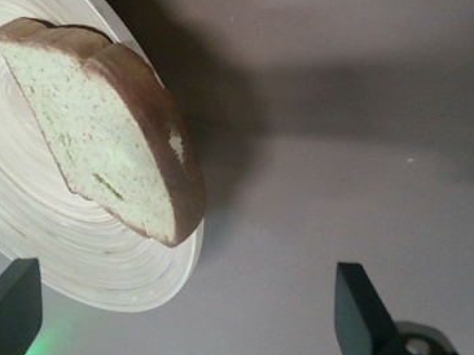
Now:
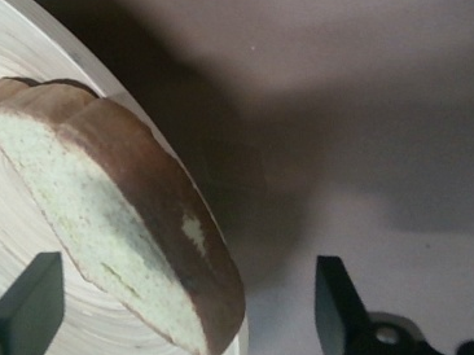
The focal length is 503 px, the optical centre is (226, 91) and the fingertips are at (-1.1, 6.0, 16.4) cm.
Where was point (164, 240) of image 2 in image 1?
[156, 148]
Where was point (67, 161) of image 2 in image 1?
[85, 87]
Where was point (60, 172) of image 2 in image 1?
[74, 96]
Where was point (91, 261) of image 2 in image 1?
[83, 172]
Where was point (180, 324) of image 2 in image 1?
[156, 217]
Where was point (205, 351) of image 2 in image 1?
[172, 236]
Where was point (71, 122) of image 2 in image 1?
[96, 58]
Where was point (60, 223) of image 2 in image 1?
[59, 141]
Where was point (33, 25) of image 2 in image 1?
out of view
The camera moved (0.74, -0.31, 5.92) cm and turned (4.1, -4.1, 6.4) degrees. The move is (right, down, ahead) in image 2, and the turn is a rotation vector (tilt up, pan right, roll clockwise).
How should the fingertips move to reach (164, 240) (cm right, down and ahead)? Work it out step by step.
Same point in image 1: (156, 148)
Lens distortion: small
With the camera's turn undone = (156, 148) rotated by (-4.1, 4.1, -6.4) degrees = (201, 190)
Disparity in y = 190 - 240 = -50 px
Pixels from centre = 190 - 91 = 99 px
Depth = (focal length * move down - pixels from centre * move ahead) / disparity = (503 * (-0.31) - 99 * 5.92) / (-50) = (-155.93 - 586.08) / (-50) = -742.01 / (-50) = 14.8 cm
Right of the camera = (x - centre x) * depth / focal length = (164 - 226) * 14.8 / 503 = -1.8 cm
Down from the camera = (y - centre y) * depth / focal length = (240 - 91) * 14.8 / 503 = 4.4 cm
Offset = (right, down, depth) - fingertips = (-1.8, 4.4, 14.8) - (-1.1, 6.0, 16.4) = (-0.7, -1.6, -1.6) cm
Is that point where the fingertips would close? maybe
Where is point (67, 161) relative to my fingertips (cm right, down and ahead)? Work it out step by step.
Same point in image 1: (85, 87)
Lens distortion: small
With the camera's turn undone = (85, 87) rotated by (-4.1, 4.1, -6.4) degrees = (125, 136)
Disparity in x = 125 - 67 = 58 px
Pixels from centre = 125 - 226 = -101 px
Depth = (focal length * move right - pixels from centre * move ahead) / disparity = (503 * 0.74 - (-101) * 5.92) / 58 = (372.22 - (-597.92)) / 58 = 970.14 / 58 = 16.7 cm
Right of the camera = (x - centre x) * depth / focal length = (67 - 226) * 16.7 / 503 = -5.3 cm
Down from the camera = (y - centre y) * depth / focal length = (161 - 91) * 16.7 / 503 = 2.3 cm
Offset = (right, down, depth) - fingertips = (-5.3, 2.3, 16.7) - (-1.1, 6.0, 16.4) = (-4.2, -3.7, 0.3) cm
Is that point where the fingertips would close? no
